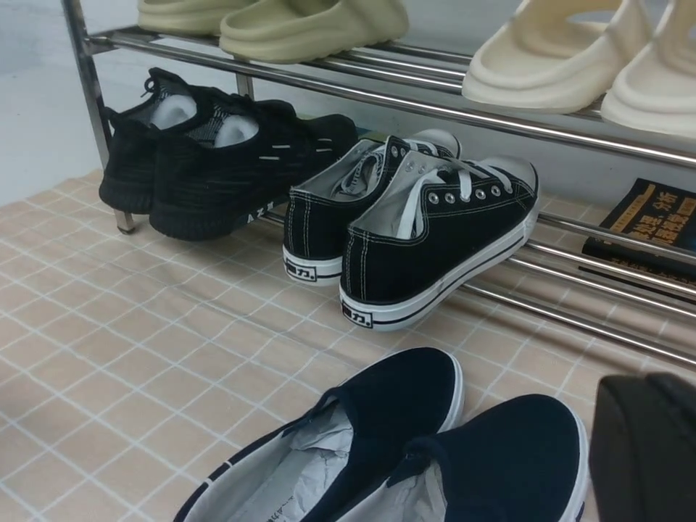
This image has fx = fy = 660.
- Work out how far the point at (291, 250) is from the camera's viewpoint. Give it in m. Format: JSON
- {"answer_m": 0.57}
- Could you figure out which of the point at (55, 406) and the point at (12, 144) is farther away? Format: JSON
- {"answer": "point at (12, 144)"}
- Which is farther from the spot the photo was taken from, the point at (645, 423) or the point at (436, 364)? Format: JSON
- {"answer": "point at (436, 364)"}
- Need the farther of the point at (672, 479) and the point at (466, 112) from the camera. Format: JSON
- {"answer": "point at (466, 112)"}
- How long would a straight line from the point at (466, 112) to the point at (436, 364) be, in m? Format: JSON
- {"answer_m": 0.19}
